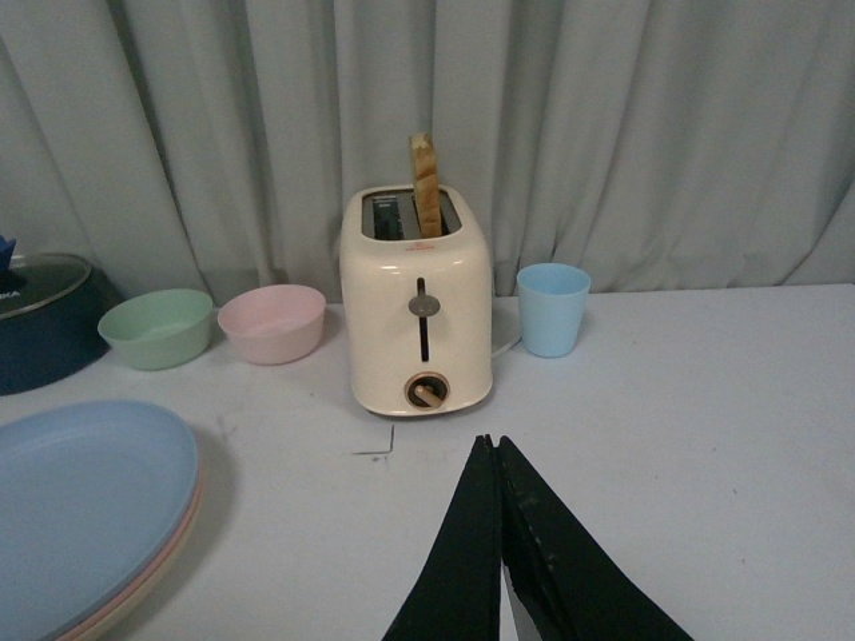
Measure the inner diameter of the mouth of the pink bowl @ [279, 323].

around 10.5 centimetres

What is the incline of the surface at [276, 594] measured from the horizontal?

around 0°

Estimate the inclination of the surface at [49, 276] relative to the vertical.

around 83°

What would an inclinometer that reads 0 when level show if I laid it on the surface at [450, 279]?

around 77°

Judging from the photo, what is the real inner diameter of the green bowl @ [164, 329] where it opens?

around 10.3 centimetres

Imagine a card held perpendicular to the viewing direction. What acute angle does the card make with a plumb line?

around 30°

